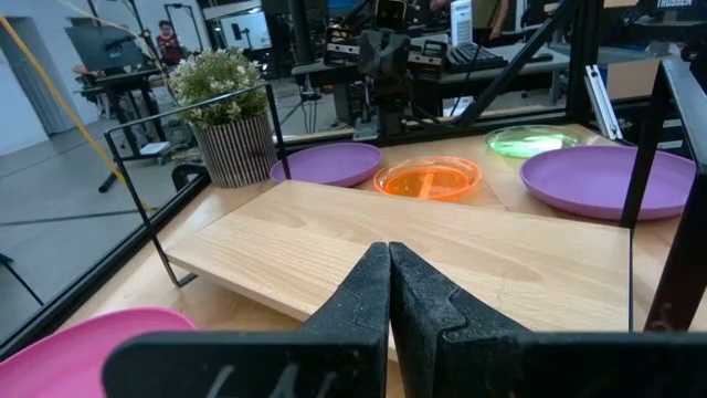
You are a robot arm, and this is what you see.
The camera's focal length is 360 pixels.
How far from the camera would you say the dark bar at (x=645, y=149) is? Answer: 0.267 meters
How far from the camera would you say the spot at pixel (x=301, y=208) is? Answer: 0.425 meters
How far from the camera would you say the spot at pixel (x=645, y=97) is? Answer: 0.723 meters
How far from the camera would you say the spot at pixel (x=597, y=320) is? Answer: 0.216 meters
